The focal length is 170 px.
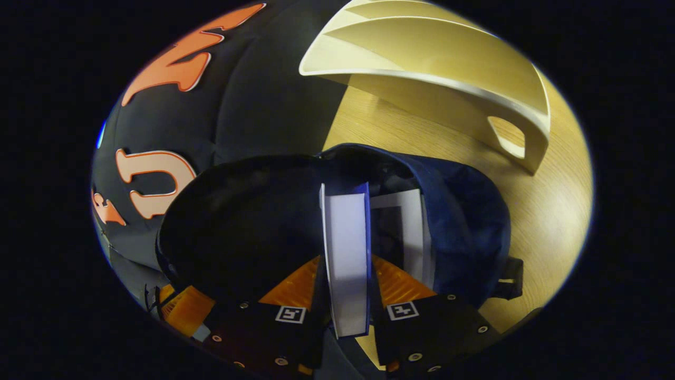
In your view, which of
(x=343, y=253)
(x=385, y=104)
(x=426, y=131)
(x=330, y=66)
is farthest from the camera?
(x=385, y=104)

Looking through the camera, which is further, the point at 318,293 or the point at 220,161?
the point at 220,161

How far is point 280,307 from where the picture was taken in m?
0.063

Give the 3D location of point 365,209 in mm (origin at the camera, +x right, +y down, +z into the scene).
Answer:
(19, 11, 114)

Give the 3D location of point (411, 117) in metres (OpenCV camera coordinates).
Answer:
(0.124, -0.149, 0.243)

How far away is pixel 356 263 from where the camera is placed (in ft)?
0.349

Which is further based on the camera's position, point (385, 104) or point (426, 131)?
point (385, 104)

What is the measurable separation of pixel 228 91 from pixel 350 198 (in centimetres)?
36.1

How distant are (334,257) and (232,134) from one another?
37.8 cm

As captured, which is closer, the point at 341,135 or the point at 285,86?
the point at 285,86

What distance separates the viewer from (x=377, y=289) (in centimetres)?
8.6

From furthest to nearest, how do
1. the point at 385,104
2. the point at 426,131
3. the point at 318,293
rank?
the point at 385,104, the point at 426,131, the point at 318,293

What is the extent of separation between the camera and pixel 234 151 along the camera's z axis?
344 mm

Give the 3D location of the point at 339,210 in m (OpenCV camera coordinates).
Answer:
(0.001, 0.012, 0.115)

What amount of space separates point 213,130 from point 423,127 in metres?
0.419

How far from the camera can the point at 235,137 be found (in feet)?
1.059

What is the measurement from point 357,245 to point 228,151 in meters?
0.390

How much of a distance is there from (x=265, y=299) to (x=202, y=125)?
1.287 ft

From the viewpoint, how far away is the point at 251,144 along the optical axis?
358 mm

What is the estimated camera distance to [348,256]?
10.7 cm

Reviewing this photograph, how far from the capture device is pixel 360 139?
357 millimetres

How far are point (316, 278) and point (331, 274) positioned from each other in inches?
0.43

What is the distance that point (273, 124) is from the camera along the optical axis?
35.4 cm
